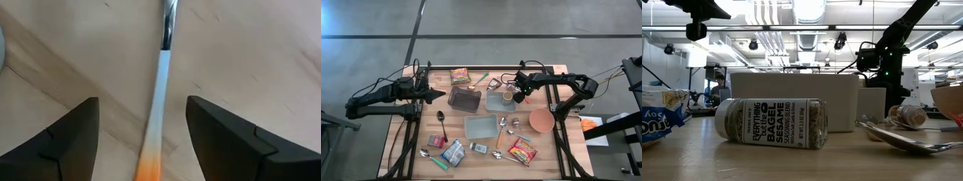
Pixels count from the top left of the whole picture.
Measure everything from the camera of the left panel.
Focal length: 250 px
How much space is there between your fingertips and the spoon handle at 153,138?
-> 0.5 in
